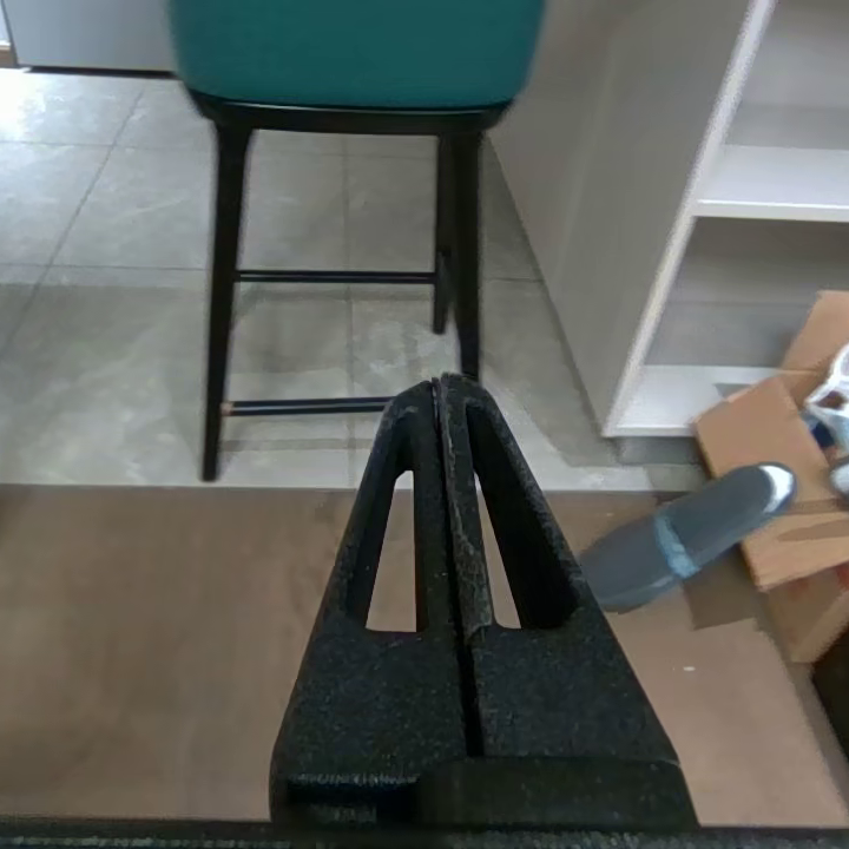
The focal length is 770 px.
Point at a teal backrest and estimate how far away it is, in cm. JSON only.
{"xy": [380, 54], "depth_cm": 74.7}
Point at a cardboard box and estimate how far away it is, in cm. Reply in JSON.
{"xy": [821, 567], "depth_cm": 85.2}
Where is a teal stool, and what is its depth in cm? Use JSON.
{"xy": [302, 66], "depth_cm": 75.1}
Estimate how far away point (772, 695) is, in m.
0.948
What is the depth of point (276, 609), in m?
0.994
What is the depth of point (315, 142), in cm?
207.7
